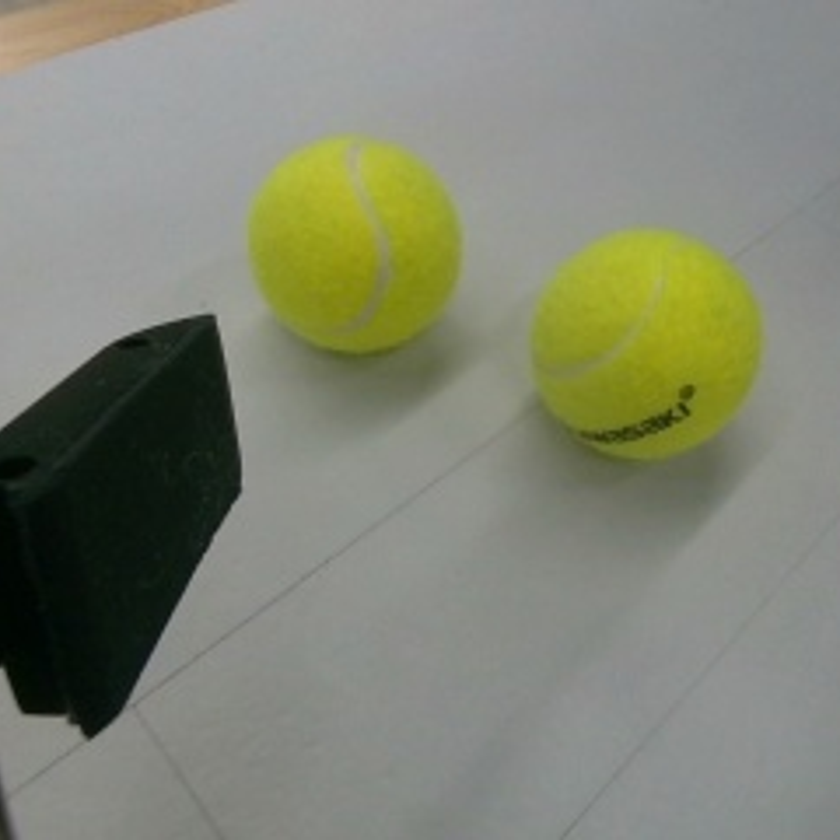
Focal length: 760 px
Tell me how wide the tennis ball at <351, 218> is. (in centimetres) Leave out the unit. 6.1
